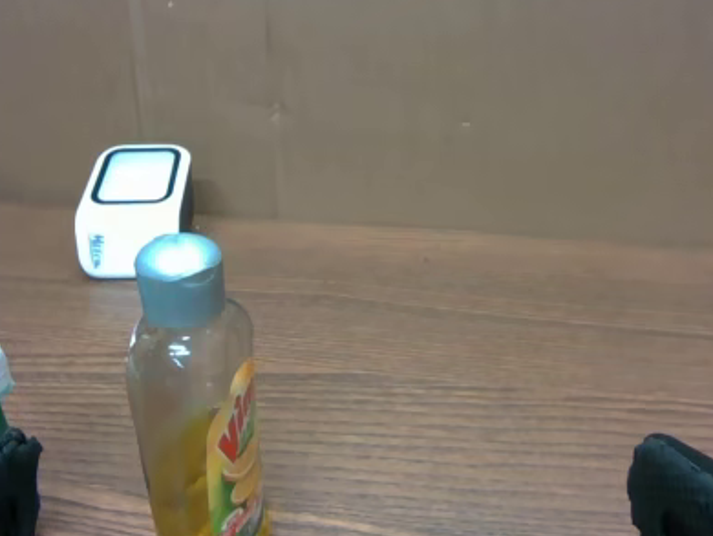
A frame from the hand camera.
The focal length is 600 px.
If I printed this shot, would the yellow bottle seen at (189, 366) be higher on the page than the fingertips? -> Yes
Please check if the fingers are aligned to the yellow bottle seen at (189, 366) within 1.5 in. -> No
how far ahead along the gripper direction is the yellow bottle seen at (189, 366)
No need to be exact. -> About 4 in
